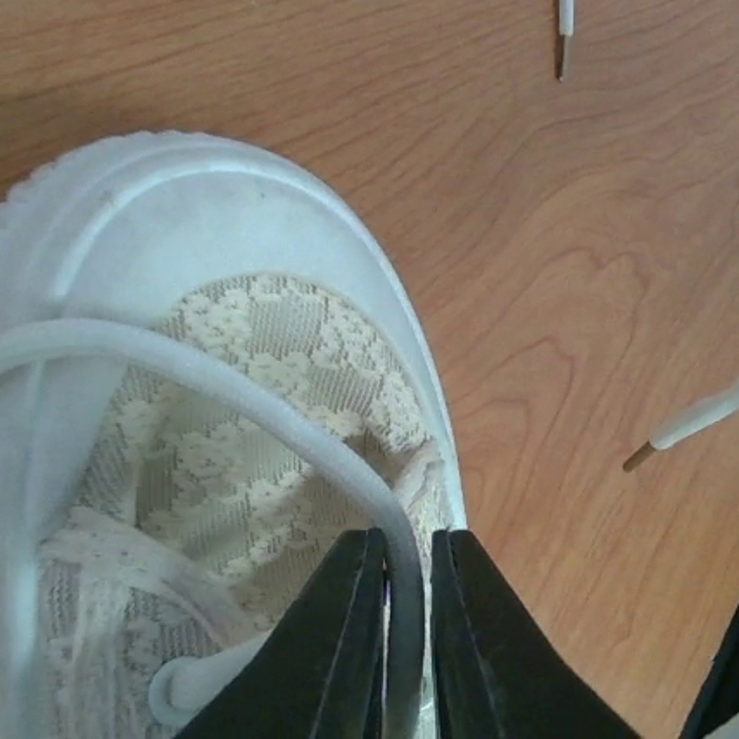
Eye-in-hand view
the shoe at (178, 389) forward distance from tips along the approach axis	21 millimetres
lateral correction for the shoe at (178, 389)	Left
